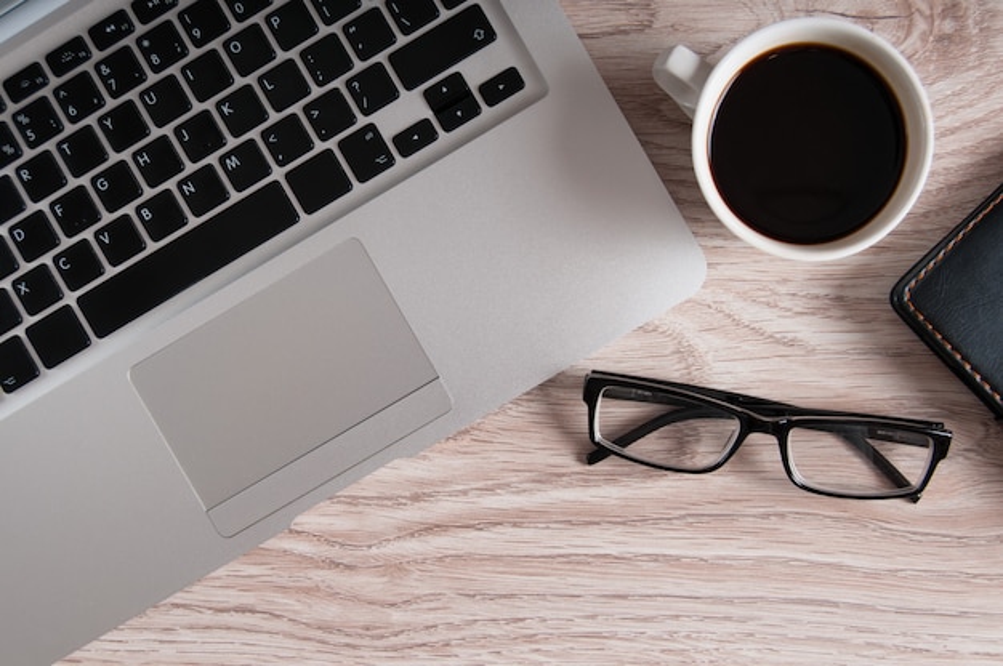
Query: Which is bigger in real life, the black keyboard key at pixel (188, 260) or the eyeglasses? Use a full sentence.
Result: Of the black keyboard key at pixel (188, 260) and the eyeglasses, the bigger one in real life is the eyeglasses.
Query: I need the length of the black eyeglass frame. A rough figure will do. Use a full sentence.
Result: The maximum extent of the black eyeglass frame is roughly 14 centimeters.
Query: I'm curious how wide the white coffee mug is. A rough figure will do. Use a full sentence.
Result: The width of the white coffee mug is 9 centimeters.
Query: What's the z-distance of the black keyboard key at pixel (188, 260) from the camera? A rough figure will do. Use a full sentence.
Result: From where the picture was taken, the black keyboard key at pixel (188, 260) is about 56 centimeters away.
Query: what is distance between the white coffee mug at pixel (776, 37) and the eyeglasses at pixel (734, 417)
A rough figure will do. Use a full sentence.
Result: The distance of the white coffee mug at pixel (776, 37) from the eyeglasses at pixel (734, 417) is about 15 centimeters.
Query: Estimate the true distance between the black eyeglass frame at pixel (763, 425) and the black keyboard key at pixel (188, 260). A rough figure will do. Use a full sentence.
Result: distance from the black eyeglass frame at pixel (763, 425) to the black keyboard key at pixel (188, 260) is roughly 23 centimeters
